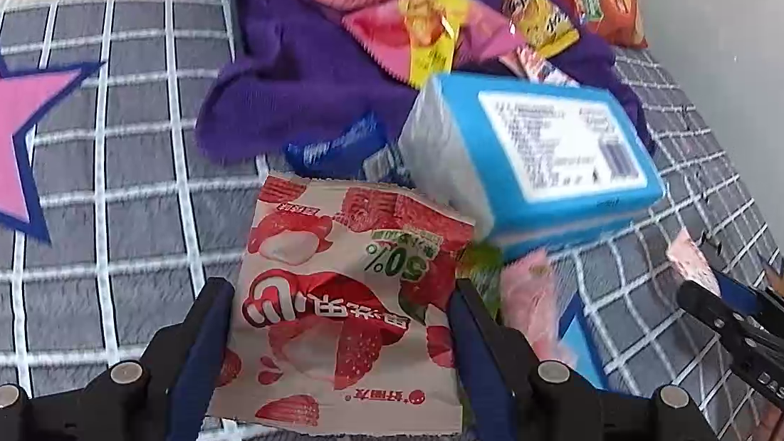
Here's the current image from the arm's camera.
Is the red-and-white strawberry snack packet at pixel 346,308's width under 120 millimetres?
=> Yes.
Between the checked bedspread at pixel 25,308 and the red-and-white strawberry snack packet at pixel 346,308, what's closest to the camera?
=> red-and-white strawberry snack packet
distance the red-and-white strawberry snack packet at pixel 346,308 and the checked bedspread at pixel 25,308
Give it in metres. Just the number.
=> 0.145
